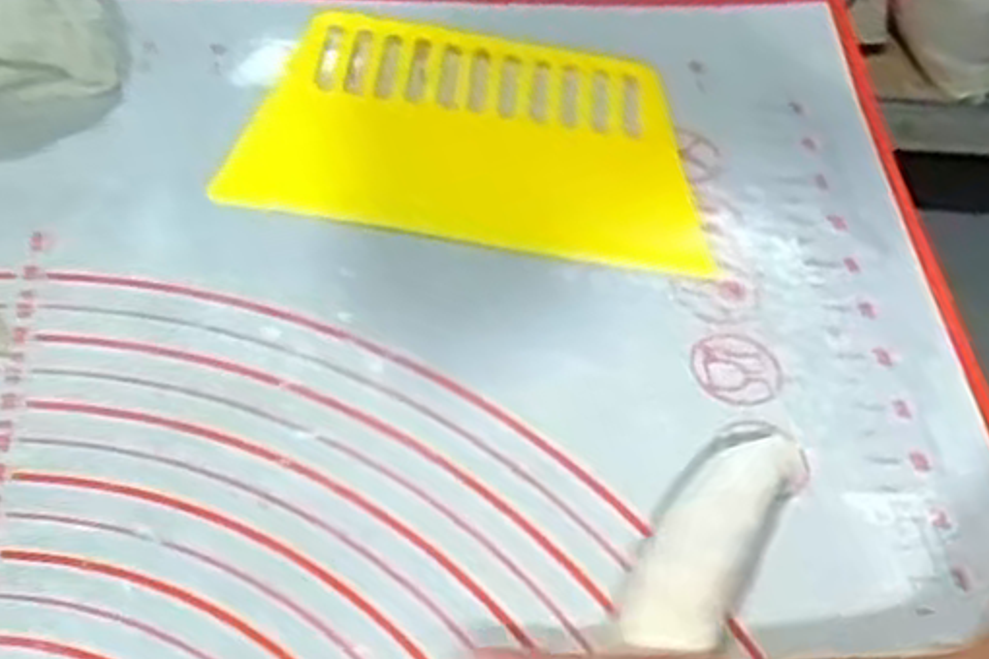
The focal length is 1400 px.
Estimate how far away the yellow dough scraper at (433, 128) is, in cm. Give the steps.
Edges: (210, 180), (717, 265)
True size ≈ 17.9 cm
Size in the image = √((717 − 210)² + (265 − 180)²) = 514 px
Distance = focal length × true size / size in the image = 1400 × 17.9 / 514 = 48.8 cm
